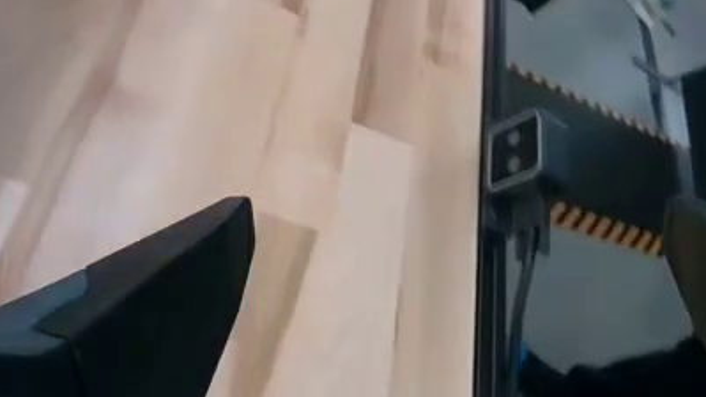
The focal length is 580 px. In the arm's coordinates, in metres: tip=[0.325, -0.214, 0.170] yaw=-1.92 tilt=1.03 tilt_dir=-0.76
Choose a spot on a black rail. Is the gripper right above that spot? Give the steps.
Black rail: at (489, 68)
Going straight down, the gripper lands at: (202, 361)
Offset right in the picture: about 0.165 m
Offset up in the picture: about 0.216 m
Picture right, in the arm's axes = (cos(yaw), sin(yaw)) = (cos(-1.92), sin(-1.92)) = (-0.342, -0.940)
Picture up, in the arm's axes = (-sin(yaw), cos(yaw)) = (0.940, -0.342)
Move = offset right * picture right + offset up * picture up = 0.165 * (-0.342, -0.940) + 0.216 * (0.940, -0.342) = (0.147, -0.229) m
Target = tip + move = (0.325, -0.214) + (0.147, -0.229) = (0.472, -0.443) m
Length of the move = sqrt(0.147^2 + (-0.229)^2) = 0.272 m
Lined up (within 0.02 m)? 0.272 >= 0.02, so no
